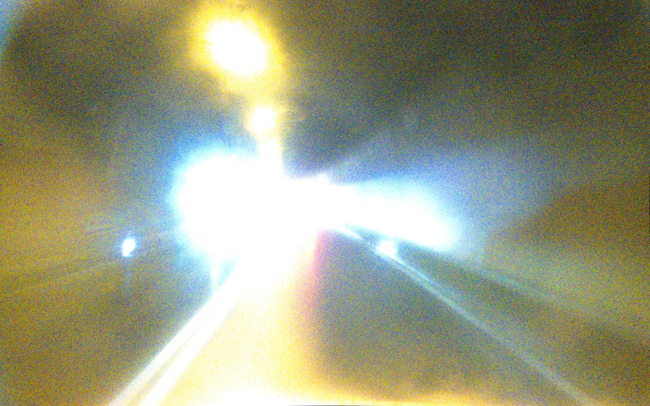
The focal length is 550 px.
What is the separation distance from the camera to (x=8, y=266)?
11.3m

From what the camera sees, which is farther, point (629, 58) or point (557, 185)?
point (557, 185)

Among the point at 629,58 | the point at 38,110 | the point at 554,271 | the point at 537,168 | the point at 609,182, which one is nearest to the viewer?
the point at 629,58

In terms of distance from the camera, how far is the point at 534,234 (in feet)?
31.1

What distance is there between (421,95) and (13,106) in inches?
413

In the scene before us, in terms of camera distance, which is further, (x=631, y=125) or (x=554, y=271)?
(x=554, y=271)

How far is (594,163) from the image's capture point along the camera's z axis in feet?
25.1

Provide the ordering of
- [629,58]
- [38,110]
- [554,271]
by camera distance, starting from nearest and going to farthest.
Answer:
[629,58] < [554,271] < [38,110]

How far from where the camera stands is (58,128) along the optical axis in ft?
46.7

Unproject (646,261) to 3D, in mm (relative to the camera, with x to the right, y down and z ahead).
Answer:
(3594, 671, 6213)

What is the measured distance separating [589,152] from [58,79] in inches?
477

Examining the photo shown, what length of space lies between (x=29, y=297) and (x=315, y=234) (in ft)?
71.6

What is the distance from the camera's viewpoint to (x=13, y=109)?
11893 millimetres

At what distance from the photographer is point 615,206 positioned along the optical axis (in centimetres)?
690

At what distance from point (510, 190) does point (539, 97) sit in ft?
6.83

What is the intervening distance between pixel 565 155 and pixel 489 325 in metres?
3.26

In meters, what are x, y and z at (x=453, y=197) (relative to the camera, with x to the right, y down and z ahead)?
(3.32, -0.05, 14.76)

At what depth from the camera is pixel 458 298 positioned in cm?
862

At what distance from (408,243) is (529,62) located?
9.69m

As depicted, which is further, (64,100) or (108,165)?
(108,165)

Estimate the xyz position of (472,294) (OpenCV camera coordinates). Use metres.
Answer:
(2.13, 1.35, 8.17)

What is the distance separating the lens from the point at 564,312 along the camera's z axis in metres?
7.23

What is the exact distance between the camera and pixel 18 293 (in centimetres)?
911
